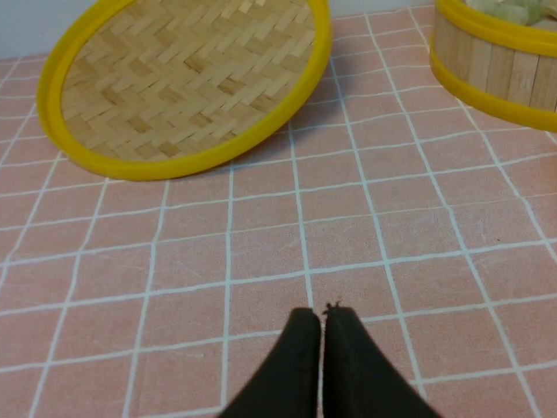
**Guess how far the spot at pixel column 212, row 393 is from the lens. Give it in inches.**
The camera sees the spot at pixel column 212, row 393 at a depth of 10.2 in.

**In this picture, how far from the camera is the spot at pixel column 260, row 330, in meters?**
The z-distance from the camera to the spot at pixel column 260, row 330 is 0.282 m.

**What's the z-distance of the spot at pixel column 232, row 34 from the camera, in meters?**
Along the camera's viewing axis, the spot at pixel column 232, row 34 is 0.480 m out.

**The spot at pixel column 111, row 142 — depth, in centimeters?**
The spot at pixel column 111, row 142 lies at roughly 42.5 cm from the camera.

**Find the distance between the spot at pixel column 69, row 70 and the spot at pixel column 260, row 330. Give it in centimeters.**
The segment joining the spot at pixel column 69, row 70 and the spot at pixel column 260, row 330 has a length of 32.0 cm.

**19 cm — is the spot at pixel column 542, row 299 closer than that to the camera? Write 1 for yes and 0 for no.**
0

